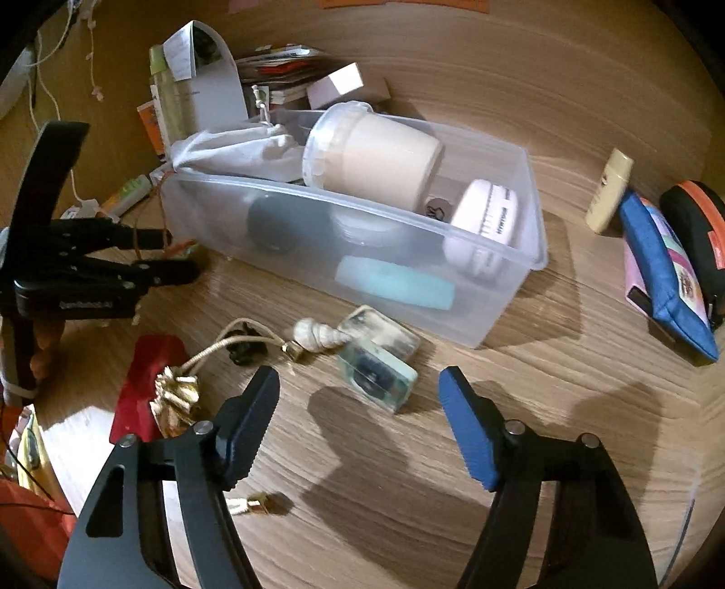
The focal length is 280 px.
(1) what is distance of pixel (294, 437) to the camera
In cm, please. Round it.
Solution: 12 cm
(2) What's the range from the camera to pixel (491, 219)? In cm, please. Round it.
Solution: 13 cm
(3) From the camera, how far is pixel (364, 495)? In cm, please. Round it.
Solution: 10 cm
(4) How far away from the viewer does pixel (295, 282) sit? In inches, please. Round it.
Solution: 7 in
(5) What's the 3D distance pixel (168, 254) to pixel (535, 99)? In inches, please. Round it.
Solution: 15 in
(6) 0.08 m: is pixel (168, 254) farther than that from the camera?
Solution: Yes
